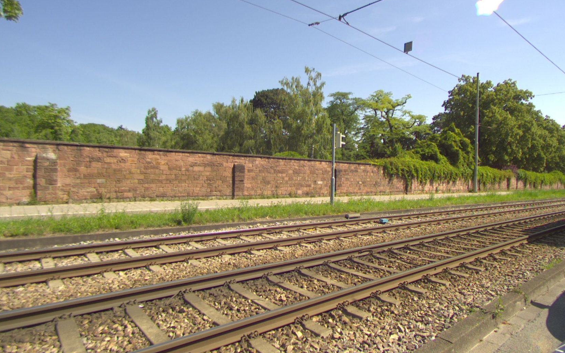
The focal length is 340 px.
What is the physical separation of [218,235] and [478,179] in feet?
108

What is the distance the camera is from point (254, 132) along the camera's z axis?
50296 mm

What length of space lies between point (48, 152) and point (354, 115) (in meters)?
72.6

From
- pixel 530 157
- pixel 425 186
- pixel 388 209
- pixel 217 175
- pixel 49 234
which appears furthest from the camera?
pixel 530 157

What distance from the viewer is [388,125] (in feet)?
161

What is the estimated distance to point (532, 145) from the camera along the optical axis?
180 ft

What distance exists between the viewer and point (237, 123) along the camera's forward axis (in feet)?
166

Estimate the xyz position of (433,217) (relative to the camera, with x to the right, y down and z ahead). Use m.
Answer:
(6.00, 1.58, 13.31)

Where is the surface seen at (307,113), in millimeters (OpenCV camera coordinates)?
(2840, -6776, 37988)

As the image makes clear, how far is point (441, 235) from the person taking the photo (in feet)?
28.0

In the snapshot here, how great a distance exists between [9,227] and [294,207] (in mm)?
7341

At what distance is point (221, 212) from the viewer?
972 centimetres

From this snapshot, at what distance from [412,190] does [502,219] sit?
12.6m

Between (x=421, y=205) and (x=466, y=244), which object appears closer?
(x=466, y=244)

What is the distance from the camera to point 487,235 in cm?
903

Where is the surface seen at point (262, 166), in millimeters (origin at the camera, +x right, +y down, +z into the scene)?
(-1000, -502, 16981)

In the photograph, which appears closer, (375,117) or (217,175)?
(217,175)

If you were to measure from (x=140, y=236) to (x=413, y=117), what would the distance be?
4491 centimetres

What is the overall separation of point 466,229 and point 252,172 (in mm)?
9904

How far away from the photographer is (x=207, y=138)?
6191 centimetres

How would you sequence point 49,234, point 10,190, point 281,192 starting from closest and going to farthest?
point 49,234 < point 10,190 < point 281,192

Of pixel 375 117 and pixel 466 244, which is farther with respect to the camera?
pixel 375 117

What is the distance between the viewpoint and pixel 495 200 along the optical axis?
20943 millimetres
